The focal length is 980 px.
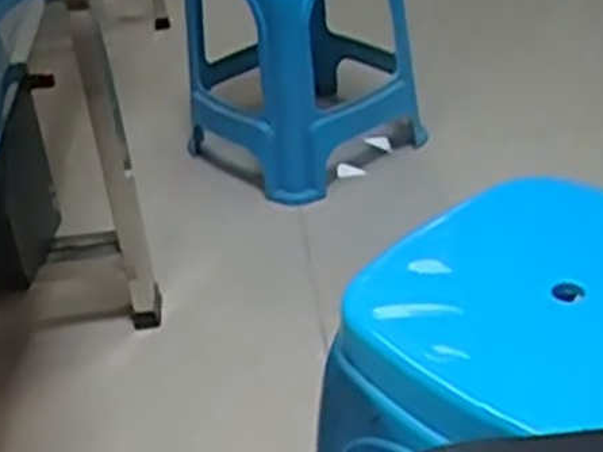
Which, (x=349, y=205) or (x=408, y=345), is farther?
(x=349, y=205)

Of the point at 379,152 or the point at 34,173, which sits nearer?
the point at 34,173

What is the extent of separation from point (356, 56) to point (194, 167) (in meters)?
0.37

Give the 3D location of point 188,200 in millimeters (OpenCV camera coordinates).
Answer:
(-211, -47, 1827)

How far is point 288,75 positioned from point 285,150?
0.438ft

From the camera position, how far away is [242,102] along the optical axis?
5.336 ft

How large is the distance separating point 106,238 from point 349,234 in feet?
1.62

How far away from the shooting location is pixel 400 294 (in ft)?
2.38

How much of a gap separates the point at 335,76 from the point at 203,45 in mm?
328

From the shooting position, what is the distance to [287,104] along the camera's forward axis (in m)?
1.57

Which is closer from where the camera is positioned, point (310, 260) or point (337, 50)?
point (310, 260)

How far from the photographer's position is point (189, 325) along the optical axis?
4.511 ft

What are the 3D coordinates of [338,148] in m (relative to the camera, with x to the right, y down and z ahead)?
(0.065, -0.136, 1.723)

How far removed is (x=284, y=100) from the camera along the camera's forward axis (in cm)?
155.6

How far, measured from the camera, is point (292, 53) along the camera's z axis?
1517mm

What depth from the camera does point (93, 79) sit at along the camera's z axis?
1.23 metres

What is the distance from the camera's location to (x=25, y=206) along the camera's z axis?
1299mm

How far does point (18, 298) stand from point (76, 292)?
14.0 centimetres

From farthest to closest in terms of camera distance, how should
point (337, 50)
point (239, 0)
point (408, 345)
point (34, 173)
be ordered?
point (337, 50) → point (239, 0) → point (34, 173) → point (408, 345)

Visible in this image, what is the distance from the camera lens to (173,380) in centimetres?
134.6

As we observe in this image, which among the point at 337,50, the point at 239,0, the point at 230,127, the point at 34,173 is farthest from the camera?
the point at 337,50

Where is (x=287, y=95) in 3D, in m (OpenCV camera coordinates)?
(-0.023, -0.207, 1.555)

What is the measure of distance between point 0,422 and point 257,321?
35.6 centimetres
